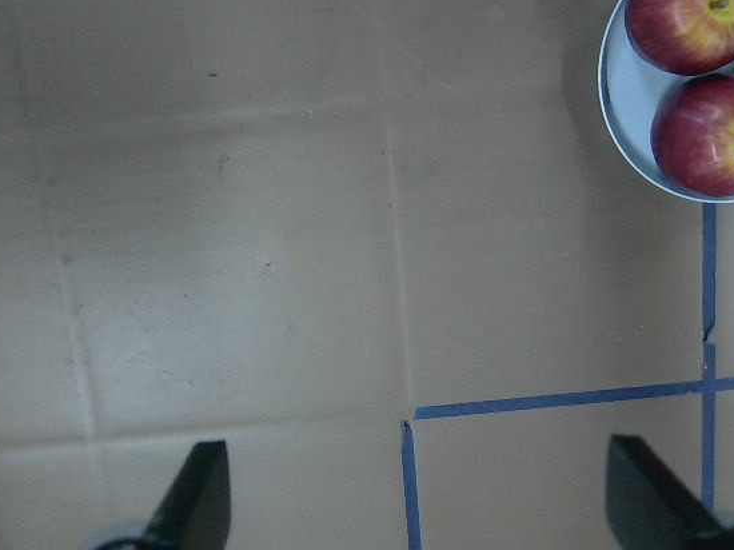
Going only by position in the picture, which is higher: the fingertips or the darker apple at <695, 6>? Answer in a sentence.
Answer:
The darker apple at <695, 6> is higher in the picture.
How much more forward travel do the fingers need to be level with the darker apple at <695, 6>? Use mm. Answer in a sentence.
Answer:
Projected onto the approach axis, the distance from the fingertips to the darker apple at <695, 6> comes to 223 mm.
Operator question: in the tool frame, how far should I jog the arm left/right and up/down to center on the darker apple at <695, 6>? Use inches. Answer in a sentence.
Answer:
The in-plane displacement from the gripper axis to the darker apple at <695, 6> amounts to 7.0 in to the right and 6.6 in up.
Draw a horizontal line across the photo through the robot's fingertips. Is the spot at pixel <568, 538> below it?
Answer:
Yes.
